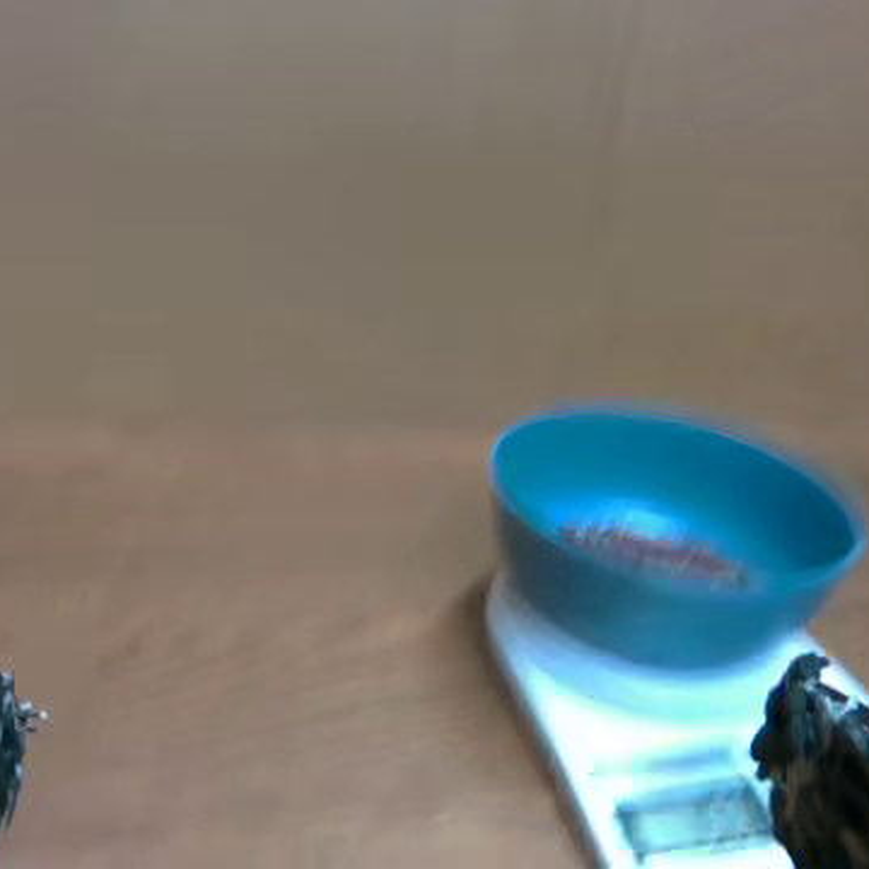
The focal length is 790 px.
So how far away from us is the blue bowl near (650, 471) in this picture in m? 0.445
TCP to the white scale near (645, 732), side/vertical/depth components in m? right by 0.103; down by 0.186; forward by 0.172
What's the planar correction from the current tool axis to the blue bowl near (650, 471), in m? right by 0.140; down by 0.141
